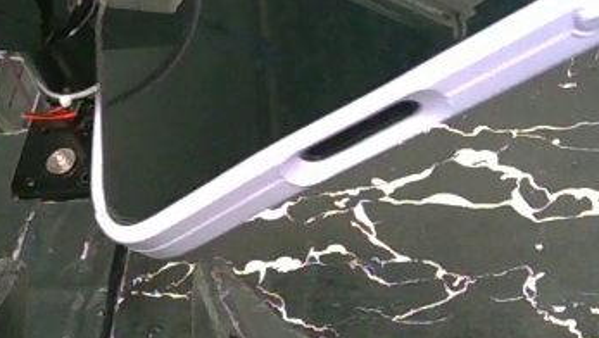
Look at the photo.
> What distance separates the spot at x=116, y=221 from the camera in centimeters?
13.2
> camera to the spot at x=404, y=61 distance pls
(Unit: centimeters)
11.2
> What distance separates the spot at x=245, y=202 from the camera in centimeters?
12.1
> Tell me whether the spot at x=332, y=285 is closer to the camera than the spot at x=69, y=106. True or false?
true
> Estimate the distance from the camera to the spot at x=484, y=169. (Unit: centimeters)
40.1
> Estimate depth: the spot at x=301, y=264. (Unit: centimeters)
38.7
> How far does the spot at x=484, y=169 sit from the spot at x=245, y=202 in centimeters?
29.7
